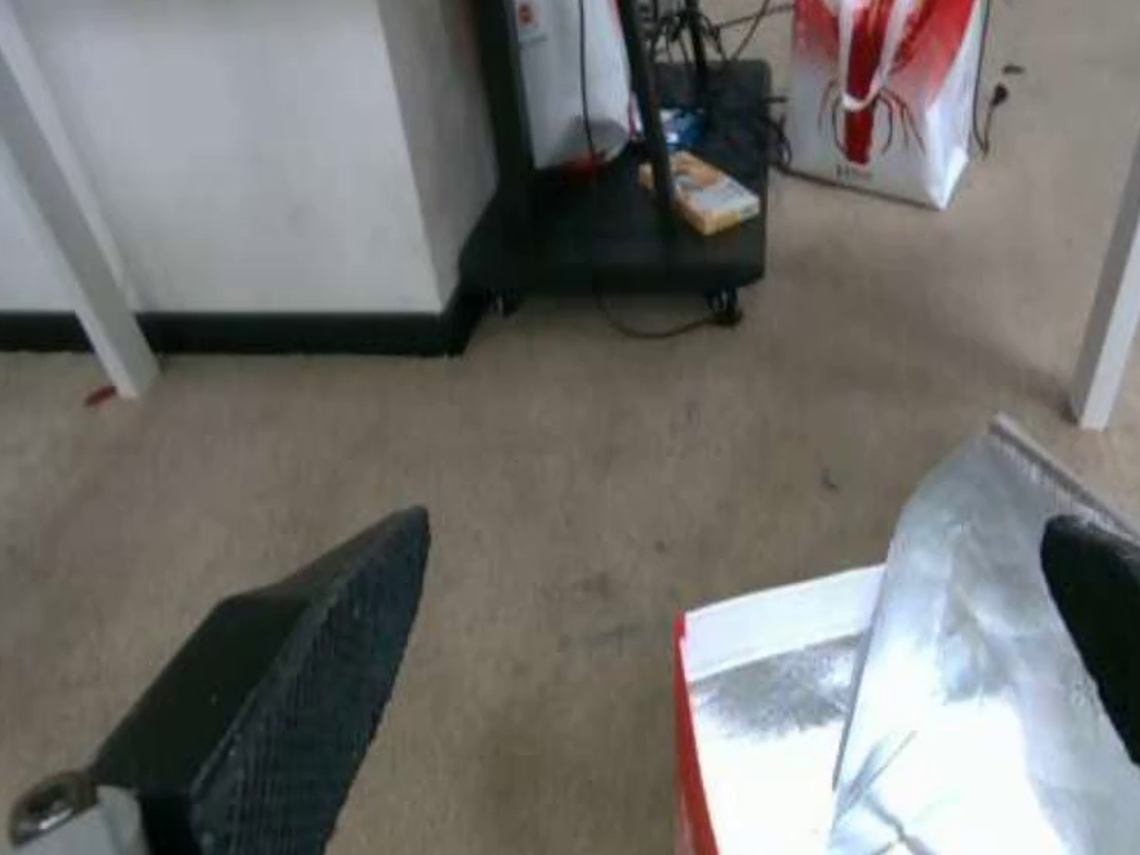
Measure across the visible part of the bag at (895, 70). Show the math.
Actual size ≈ 28.5 cm
Opposite edges: (792, 63), (976, 77)
Size in pixels = sqrt((976 - 792)^2 + (77 - 63)^2) = 185 px
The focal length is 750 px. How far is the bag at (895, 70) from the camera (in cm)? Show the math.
Distance = focal length * actual size / size in pixels = 750 * 28.5 / 185 = 115.5 cm
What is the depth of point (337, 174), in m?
0.880
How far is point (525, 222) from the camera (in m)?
1.001
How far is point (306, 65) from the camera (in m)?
0.819
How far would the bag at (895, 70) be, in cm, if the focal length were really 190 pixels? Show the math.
Distance = focal length * actual size / size in pixels = 190 * 28.5 / 185 = 29.3 cm
